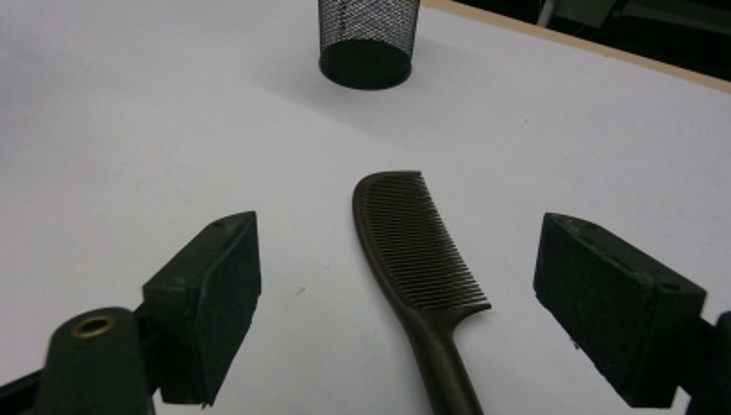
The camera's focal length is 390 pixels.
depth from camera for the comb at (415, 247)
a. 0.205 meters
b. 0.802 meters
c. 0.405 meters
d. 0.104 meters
a

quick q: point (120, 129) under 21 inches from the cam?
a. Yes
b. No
a

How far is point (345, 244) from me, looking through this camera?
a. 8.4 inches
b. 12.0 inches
a

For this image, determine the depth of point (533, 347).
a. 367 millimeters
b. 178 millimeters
b

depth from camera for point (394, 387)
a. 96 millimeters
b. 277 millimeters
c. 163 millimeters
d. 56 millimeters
c

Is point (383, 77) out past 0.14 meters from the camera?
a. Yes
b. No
a

